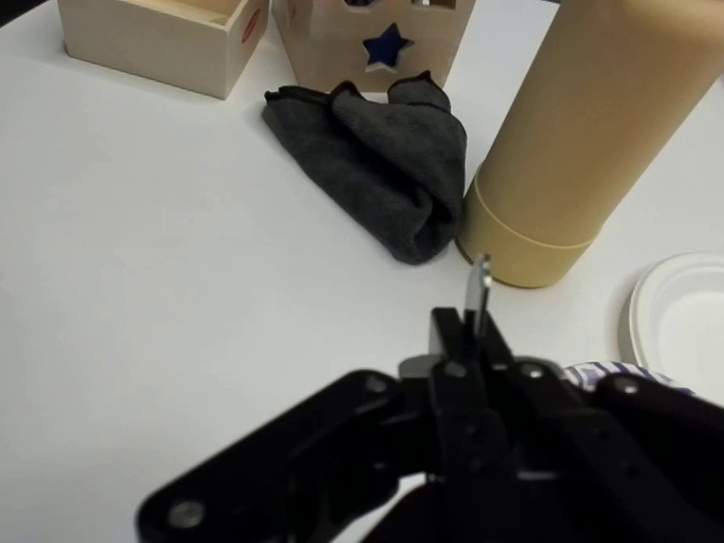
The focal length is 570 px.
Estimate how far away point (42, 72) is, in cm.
43.9
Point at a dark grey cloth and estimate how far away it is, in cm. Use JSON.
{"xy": [378, 152], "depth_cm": 41.8}
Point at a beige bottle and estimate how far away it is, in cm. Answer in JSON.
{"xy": [634, 55], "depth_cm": 27.4}
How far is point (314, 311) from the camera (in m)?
0.356
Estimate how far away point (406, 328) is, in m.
0.364
